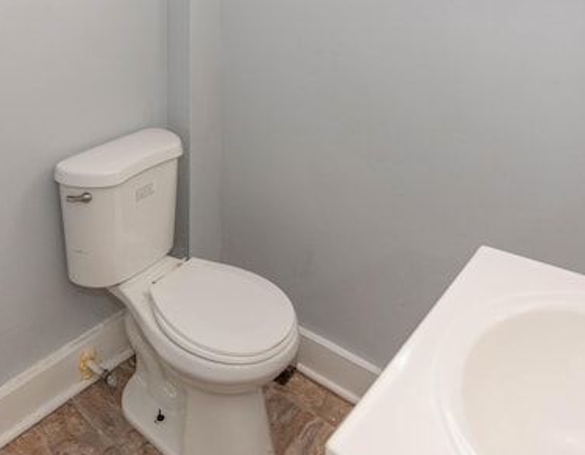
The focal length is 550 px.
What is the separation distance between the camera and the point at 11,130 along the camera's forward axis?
1.41 m

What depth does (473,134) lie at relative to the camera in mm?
1313

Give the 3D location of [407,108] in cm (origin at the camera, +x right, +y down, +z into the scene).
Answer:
(30, -30, 140)

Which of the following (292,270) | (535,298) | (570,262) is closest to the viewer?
(535,298)

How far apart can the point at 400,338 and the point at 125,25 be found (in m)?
1.20

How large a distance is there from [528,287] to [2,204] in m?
1.28

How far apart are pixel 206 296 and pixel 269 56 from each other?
0.73 m

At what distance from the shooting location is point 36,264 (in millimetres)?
1591

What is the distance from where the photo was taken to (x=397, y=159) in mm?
1458

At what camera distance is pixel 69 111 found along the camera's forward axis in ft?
4.99

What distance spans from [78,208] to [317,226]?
26.7 inches

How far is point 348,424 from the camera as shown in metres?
0.60

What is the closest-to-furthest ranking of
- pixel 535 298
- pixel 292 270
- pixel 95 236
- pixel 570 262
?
pixel 535 298 < pixel 570 262 < pixel 95 236 < pixel 292 270

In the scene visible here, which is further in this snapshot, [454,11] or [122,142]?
[122,142]

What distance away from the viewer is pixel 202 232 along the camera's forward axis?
1891 mm

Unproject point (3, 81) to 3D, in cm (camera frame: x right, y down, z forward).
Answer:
(-70, -35, 137)

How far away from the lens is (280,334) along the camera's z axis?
1.39m

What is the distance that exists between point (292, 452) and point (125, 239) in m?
0.78

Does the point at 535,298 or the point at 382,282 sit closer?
the point at 535,298

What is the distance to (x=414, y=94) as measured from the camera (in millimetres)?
1380

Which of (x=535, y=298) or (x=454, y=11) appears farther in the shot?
(x=454, y=11)

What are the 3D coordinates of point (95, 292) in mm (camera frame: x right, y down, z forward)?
(-627, 208, 1791)

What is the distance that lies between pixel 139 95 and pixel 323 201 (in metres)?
0.64
